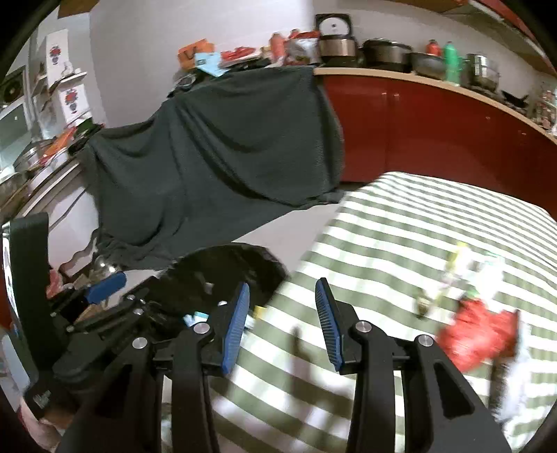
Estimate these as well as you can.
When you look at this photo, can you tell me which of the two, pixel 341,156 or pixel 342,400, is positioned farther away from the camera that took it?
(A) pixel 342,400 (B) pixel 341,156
B
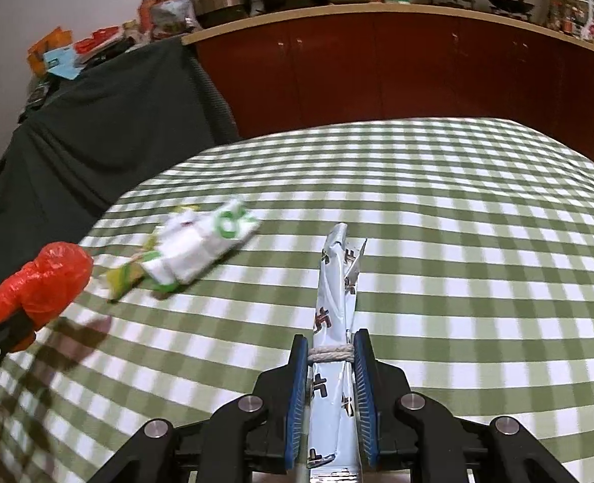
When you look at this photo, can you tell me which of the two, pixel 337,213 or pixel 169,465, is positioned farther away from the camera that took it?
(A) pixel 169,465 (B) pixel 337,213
B
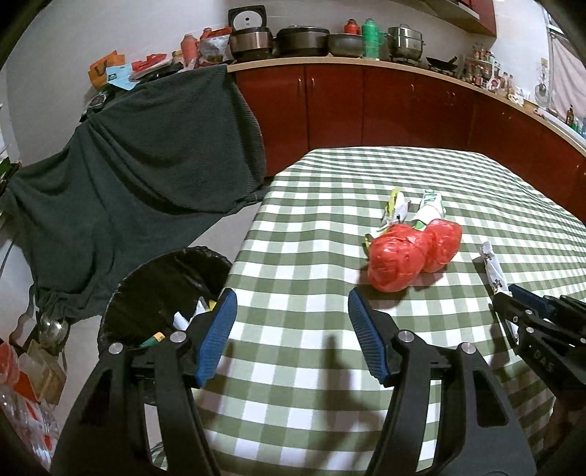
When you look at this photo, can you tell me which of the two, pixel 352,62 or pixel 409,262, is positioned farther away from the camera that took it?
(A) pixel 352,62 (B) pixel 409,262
A
